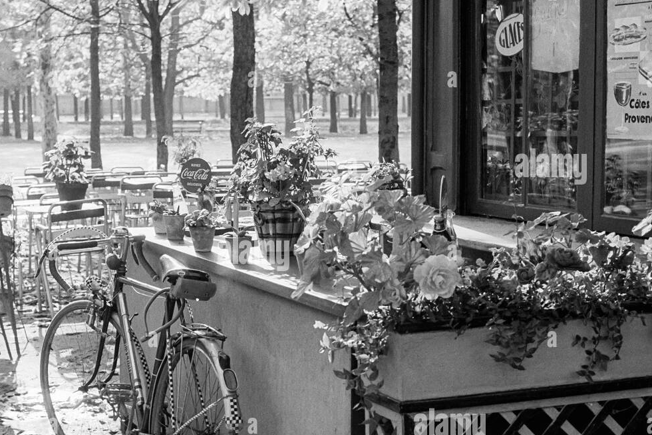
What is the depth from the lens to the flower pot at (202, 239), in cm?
551.2
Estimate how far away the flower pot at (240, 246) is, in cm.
501.2
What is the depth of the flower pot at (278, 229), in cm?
508.2
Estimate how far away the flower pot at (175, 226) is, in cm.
597.7
